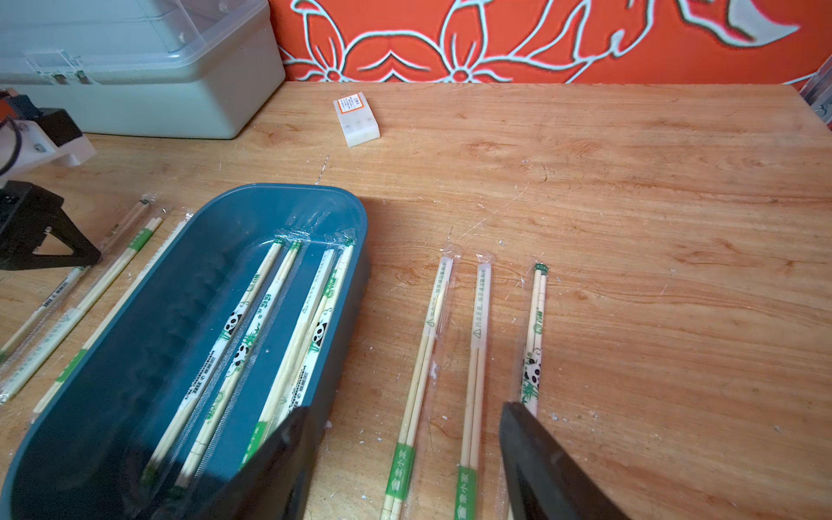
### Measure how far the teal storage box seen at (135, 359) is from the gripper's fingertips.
9.4 in.

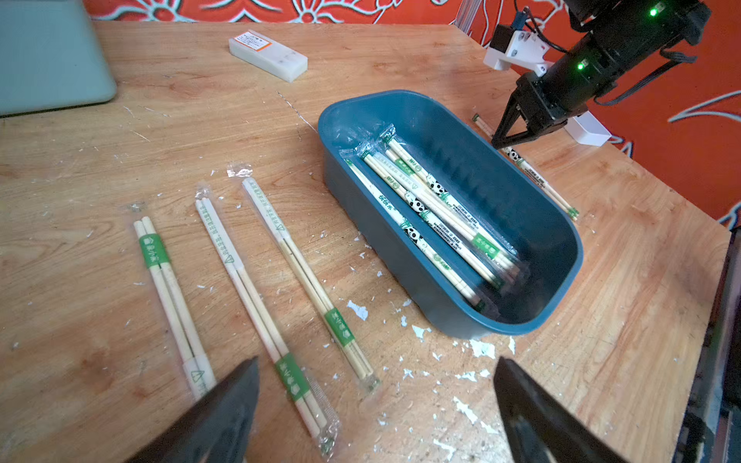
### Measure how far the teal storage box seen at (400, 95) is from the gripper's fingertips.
11.1 in.

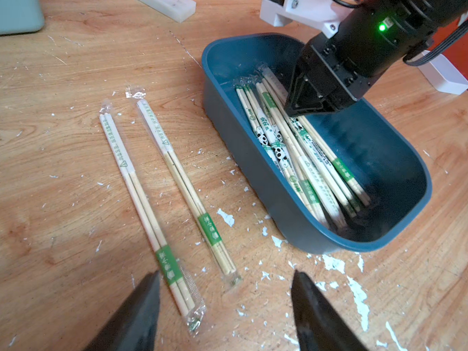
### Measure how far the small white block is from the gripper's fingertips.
16.2 in.

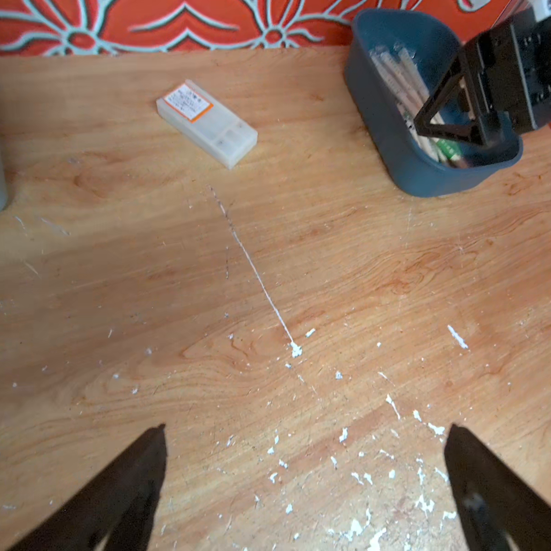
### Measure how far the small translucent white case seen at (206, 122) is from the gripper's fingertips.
12.3 in.

